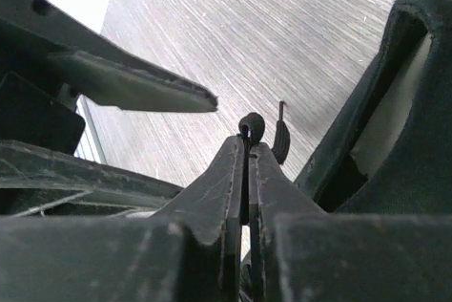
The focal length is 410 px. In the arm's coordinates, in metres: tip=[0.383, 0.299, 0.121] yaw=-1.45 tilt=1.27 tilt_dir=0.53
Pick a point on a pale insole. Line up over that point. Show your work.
Pale insole: at (375, 144)
Going straight down, the gripper lands at: (335, 153)
Error right in the image: about 0.016 m
Error up in the image: about 0.003 m
Image right, in the arm's axes = (cos(yaw), sin(yaw)) = (cos(-1.45), sin(-1.45)) = (0.121, -0.993)
Image up, in the arm's axes = (-sin(yaw), cos(yaw)) = (0.993, 0.121)
Move = error right * image right + error up * image up = 0.016 * (0.121, -0.993) + 0.003 * (0.993, 0.121) = (0.005, -0.016) m
Target = tip + move = (0.383, 0.299) + (0.005, -0.016) = (0.388, 0.283) m
Distance to move = sqrt(0.005^2 + (-0.016)^2) = 0.017 m
Already lined up (within 0.02 m)? 0.017 < 0.02, so yes
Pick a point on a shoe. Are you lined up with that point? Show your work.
Shoe: at (439, 120)
Going straight down, the gripper lands at: (335, 153)
Error right in the image: about 0.046 m
Error up in the image: about 0.009 m
Image right, in the arm's axes = (cos(yaw), sin(yaw)) = (cos(-1.45), sin(-1.45)) = (0.121, -0.993)
Image up, in the arm's axes = (-sin(yaw), cos(yaw)) = (0.993, 0.121)
Move = error right * image right + error up * image up = 0.046 * (0.121, -0.993) + 0.009 * (0.993, 0.121) = (0.015, -0.045) m
Target = tip + move = (0.383, 0.299) + (0.015, -0.045) = (0.398, 0.254) m
Distance to move = sqrt(0.015^2 + (-0.045)^2) = 0.047 m
Lined up (within 0.02 m)? 0.047 >= 0.02, so no
